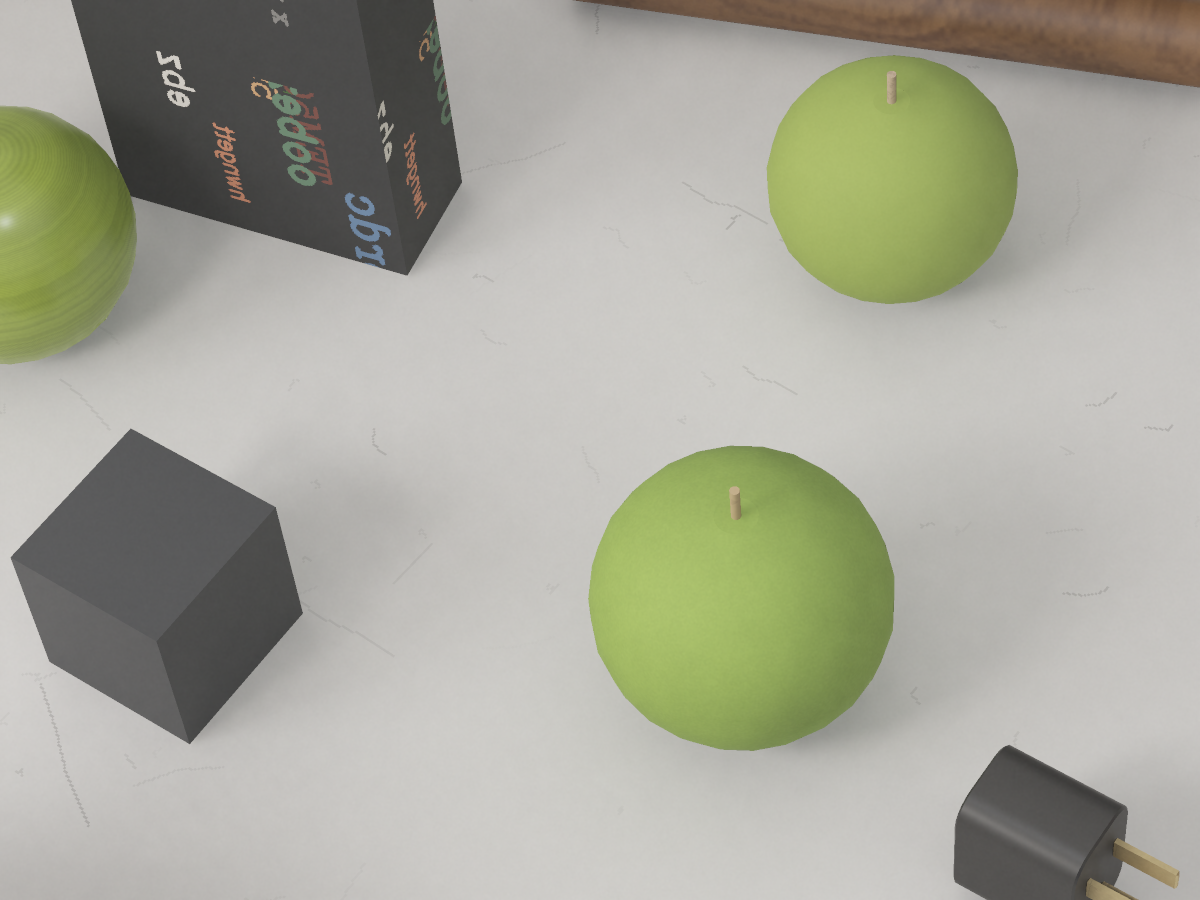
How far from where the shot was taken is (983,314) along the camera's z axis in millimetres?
910

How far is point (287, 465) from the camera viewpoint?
896 mm

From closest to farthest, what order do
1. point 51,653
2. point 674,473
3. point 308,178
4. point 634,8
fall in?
1. point 674,473
2. point 51,653
3. point 308,178
4. point 634,8

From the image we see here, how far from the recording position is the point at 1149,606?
849mm

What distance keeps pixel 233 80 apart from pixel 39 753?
189 millimetres

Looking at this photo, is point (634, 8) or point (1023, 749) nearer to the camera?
point (1023, 749)

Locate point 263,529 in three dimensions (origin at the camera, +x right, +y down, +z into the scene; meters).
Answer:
(-0.084, 0.020, 0.828)

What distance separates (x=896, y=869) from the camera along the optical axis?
80.8 centimetres

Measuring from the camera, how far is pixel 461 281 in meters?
0.93

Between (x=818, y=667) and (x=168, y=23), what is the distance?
0.839 feet

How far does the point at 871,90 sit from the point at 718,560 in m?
0.16

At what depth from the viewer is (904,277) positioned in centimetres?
88.1

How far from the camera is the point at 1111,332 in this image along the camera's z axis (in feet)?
2.96

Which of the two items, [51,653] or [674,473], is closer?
[674,473]

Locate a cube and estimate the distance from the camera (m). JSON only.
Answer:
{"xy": [159, 584], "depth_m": 0.817}

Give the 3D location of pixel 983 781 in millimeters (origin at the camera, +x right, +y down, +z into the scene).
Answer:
(90, 78, 777)

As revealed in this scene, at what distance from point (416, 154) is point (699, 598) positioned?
0.19 meters

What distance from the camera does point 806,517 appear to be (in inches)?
31.13
